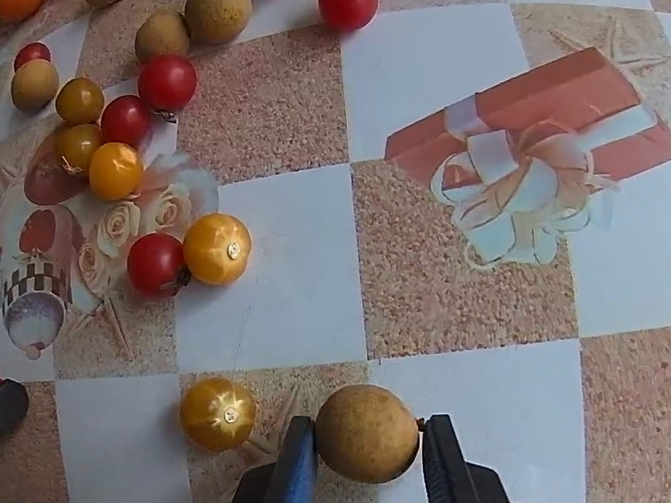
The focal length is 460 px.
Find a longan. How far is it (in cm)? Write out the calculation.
Location: (368, 434)
Edge pixels: (316, 434), (419, 434)
Span in the image = 419 − 316 = 103 px
True span ≈ 2.6 cm
Distance = focal length × true span / span in the image = 460 × 2.6 / 103 = 11.6 cm
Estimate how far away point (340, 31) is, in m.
0.149
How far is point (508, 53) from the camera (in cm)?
14.0
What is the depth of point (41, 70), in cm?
15.2
